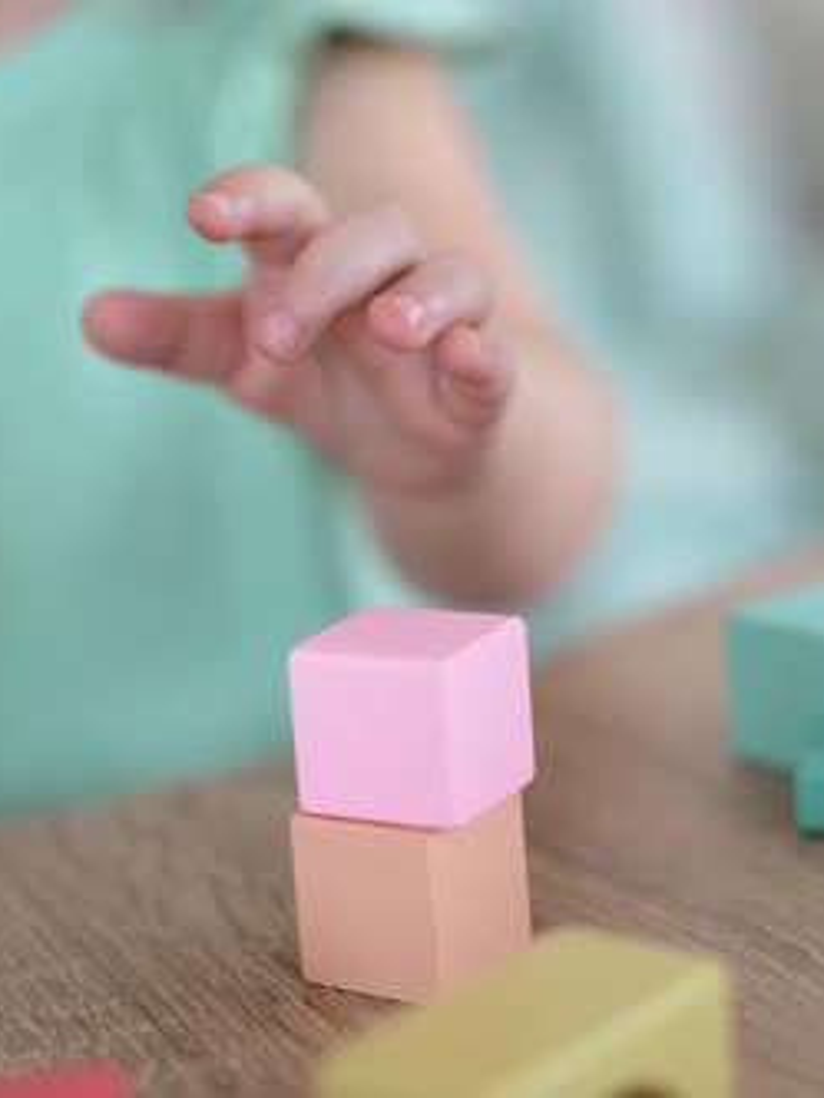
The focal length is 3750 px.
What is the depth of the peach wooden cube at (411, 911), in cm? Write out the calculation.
Edges: (293, 895), (529, 895)
Real size ≈ 4.0 cm
Size in pixels = 529 − 293 = 236 px
Depth = focal length × real size / size in pixels = 3750 × 4.0 / 236 = 63.6 cm
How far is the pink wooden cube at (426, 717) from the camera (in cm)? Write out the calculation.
Edges: (290, 717), (534, 717)
Real size ≈ 4.1 cm
Size in pixels = 534 − 290 = 244 px
Depth = focal length × real size / size in pixels = 3750 × 4.1 / 244 = 63.0 cm
